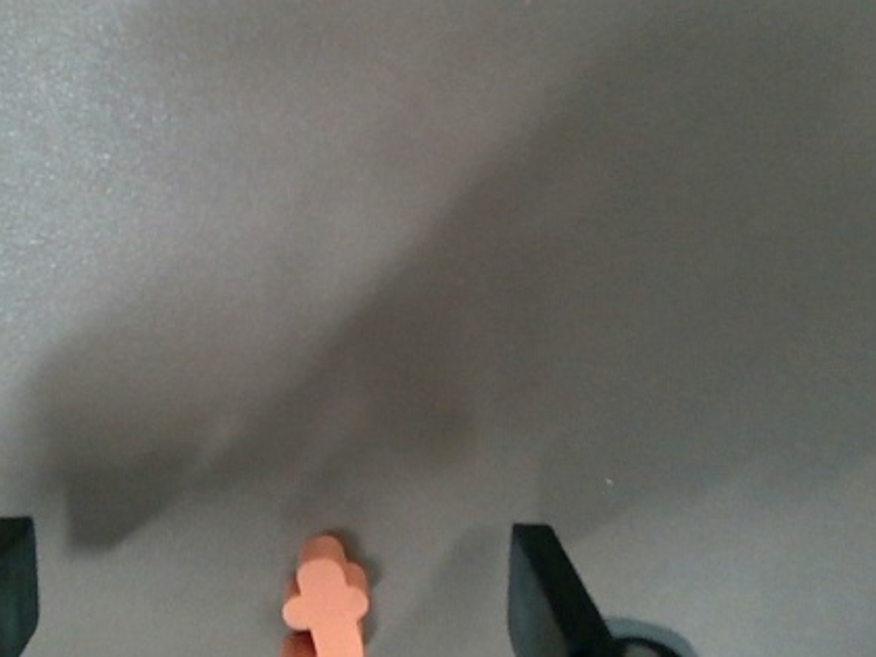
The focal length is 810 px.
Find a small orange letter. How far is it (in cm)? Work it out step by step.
Pixel: (324, 607)
Edge pixels: (282, 611), (361, 618)
Size in pixels = sqrt((361 - 282)^2 + (618 - 611)^2) = 79 px
True size ≈ 1.5 cm
Distance from the camera = focal length * true size / size in pixels = 810 * 1.5 / 79 = 15.4 cm
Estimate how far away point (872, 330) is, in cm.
15.2
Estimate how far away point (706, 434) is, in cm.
15.6
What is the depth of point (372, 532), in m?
0.161
